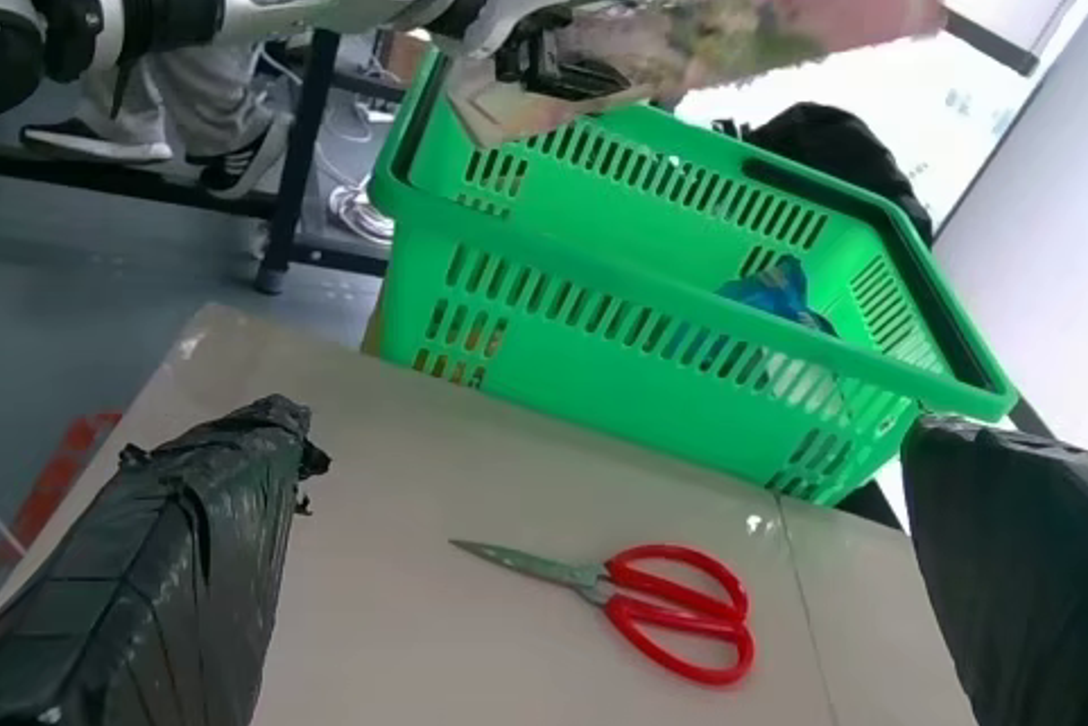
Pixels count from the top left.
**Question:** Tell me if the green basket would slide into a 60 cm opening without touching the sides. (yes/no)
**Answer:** Yes.

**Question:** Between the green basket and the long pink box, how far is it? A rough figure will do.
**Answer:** 16 cm.

